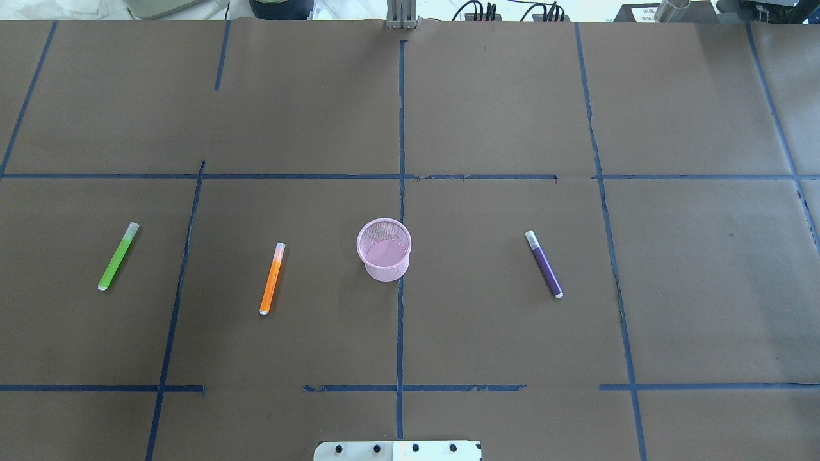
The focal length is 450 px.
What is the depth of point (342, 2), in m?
1.199
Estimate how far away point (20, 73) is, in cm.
97.5
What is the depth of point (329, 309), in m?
0.801
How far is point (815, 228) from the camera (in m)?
0.864
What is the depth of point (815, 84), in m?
0.983
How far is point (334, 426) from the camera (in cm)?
73.4
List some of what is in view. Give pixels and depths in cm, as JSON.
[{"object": "purple highlighter pen", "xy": [543, 264], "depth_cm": 82.7}, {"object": "orange highlighter pen", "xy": [269, 291], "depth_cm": 80.4}, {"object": "aluminium frame post", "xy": [401, 14], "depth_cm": 99.6}, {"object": "small metal cup", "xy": [669, 11], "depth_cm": 107.5}]
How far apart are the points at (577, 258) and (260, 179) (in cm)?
63.5
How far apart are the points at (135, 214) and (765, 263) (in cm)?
120.4
